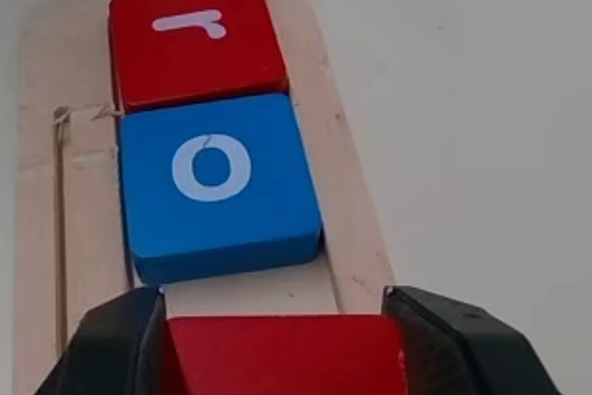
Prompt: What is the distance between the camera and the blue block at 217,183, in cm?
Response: 13.2 cm.

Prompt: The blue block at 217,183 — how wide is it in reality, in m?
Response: Around 0.032 m, I'd say.

